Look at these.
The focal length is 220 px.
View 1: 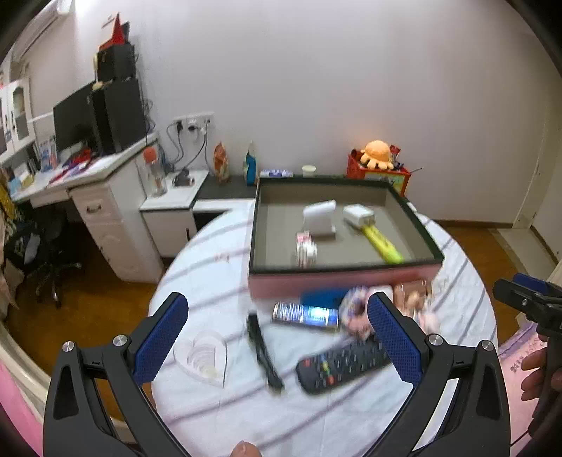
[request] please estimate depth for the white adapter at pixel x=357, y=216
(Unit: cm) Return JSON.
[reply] {"answer_cm": 35.8}
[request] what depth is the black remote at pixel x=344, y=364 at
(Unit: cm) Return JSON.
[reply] {"answer_cm": 19.4}
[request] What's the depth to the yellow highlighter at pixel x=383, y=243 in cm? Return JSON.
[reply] {"answer_cm": 33.2}
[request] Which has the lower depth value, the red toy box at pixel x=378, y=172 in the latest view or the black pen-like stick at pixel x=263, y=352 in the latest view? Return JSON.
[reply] {"answer": "black pen-like stick"}
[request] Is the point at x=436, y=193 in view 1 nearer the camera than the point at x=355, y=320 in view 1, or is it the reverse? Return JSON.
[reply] {"answer": "point at x=355, y=320 in view 1"}
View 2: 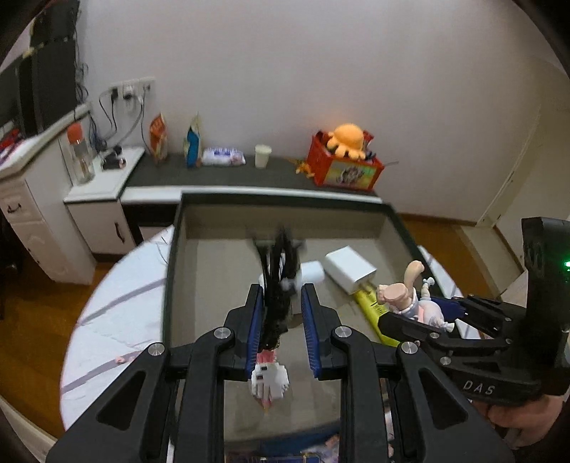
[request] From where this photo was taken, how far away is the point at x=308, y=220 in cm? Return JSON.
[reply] {"answer_cm": 27.7}
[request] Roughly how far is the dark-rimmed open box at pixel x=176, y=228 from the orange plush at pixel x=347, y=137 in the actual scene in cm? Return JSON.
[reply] {"answer_cm": 88.5}
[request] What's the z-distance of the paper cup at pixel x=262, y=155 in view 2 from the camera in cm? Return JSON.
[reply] {"answer_cm": 93.3}
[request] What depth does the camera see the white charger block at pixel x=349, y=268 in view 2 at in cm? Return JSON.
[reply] {"answer_cm": 22.6}
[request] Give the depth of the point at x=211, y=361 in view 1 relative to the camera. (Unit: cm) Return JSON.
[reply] {"answer_cm": 20.3}
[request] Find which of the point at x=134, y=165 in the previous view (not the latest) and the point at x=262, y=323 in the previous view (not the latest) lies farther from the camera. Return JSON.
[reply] {"answer": "point at x=134, y=165 in the previous view (not the latest)"}
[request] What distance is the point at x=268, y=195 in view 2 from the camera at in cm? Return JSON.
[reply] {"answer_cm": 24.5}
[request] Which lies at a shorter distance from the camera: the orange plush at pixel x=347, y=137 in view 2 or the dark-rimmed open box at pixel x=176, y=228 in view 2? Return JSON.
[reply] {"answer": "dark-rimmed open box"}
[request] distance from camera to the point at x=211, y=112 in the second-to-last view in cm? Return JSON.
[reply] {"answer_cm": 103.3}
